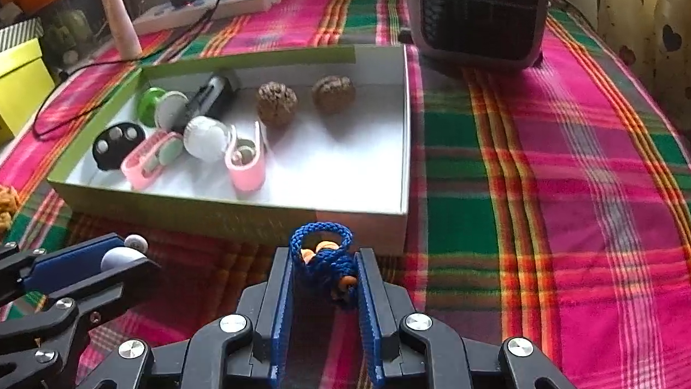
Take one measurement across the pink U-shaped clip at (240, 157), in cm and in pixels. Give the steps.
Real size: about 2.4 cm
Opposite edges: (224, 160), (264, 155)
Size in pixels = sqrt((264 - 224)^2 + (160 - 155)^2) = 40 px
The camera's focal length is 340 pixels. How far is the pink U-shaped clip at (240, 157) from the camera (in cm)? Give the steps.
Distance from the camera = focal length * real size / size in pixels = 340 * 2.4 / 40 = 20.4 cm
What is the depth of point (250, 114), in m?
0.25
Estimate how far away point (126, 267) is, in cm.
11.6
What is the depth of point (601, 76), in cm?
23.3
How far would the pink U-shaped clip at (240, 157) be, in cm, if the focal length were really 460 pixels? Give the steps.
Distance from the camera = focal length * real size / size in pixels = 460 * 2.4 / 40 = 27.6 cm
